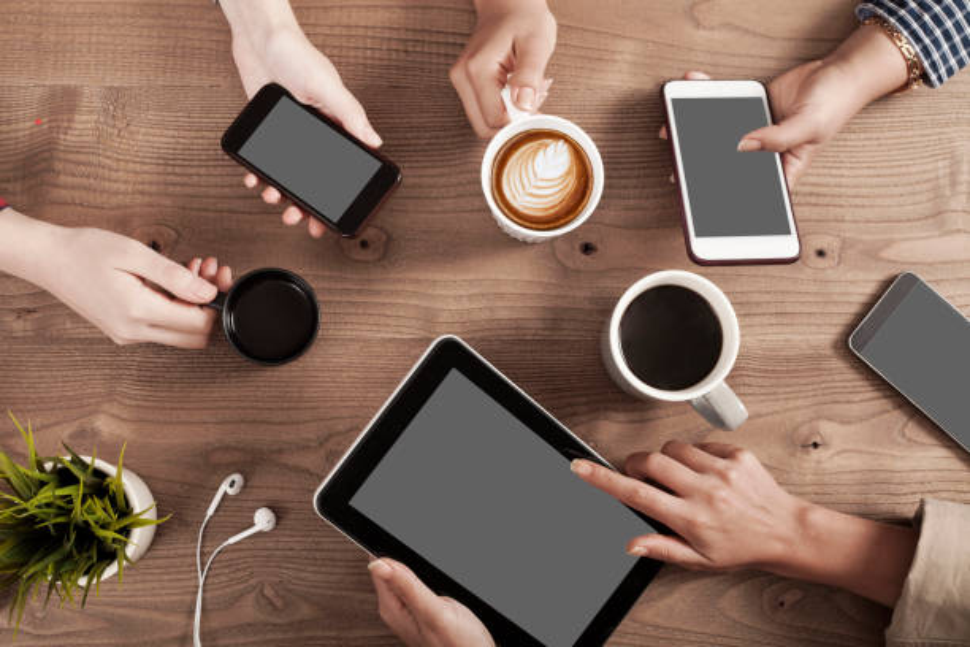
<question>Tell me how wide the black smartphone at (311, 159) is.
Options: 6.3 cm | 3.0 cm</question>
<answer>6.3 cm</answer>
<question>Tell me how wide the white coffee cup at (709, 386) is.
Options: 8.8 cm | 16.4 cm</question>
<answer>8.8 cm</answer>
<question>Tell me how wide the white smartphone at (728, 175) is.
Options: 3.0 cm | 7.7 cm | 4.8 cm | 12.4 cm</question>
<answer>7.7 cm</answer>
